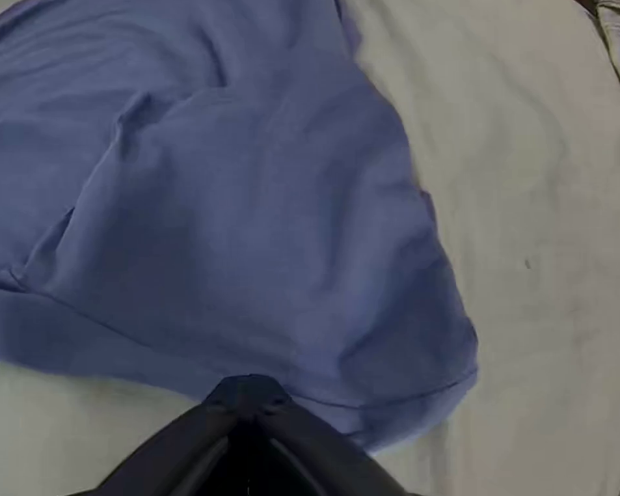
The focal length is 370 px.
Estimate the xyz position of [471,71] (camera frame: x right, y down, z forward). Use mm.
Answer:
(134, -136, 258)

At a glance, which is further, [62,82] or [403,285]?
[62,82]

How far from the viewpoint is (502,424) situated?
14.9 cm

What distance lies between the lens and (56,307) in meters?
0.151

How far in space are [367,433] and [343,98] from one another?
0.614 ft

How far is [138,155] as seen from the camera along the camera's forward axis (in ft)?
0.611

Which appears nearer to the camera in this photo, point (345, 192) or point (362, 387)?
point (362, 387)

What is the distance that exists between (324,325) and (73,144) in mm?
189

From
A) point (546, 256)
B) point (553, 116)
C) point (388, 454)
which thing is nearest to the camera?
point (388, 454)

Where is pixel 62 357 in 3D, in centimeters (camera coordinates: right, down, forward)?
(-11.5, 5.4, 14.4)

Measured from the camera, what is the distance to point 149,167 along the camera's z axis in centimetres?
18.4

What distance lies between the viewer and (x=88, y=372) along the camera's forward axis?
144 millimetres

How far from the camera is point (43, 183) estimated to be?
0.599 ft

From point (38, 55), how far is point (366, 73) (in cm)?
28.7

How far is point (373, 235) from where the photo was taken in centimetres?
17.7

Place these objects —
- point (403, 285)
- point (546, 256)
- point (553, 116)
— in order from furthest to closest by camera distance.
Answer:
point (553, 116), point (546, 256), point (403, 285)

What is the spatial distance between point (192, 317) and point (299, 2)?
271 millimetres

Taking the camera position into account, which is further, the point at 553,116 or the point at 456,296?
the point at 553,116

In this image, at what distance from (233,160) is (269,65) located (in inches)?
3.69

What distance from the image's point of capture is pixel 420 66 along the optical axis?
0.254 metres

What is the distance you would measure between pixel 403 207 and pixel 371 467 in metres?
0.140

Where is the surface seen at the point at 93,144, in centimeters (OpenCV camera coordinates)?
(-13.3, -6.5, 19.6)

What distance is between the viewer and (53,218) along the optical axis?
17.1 centimetres
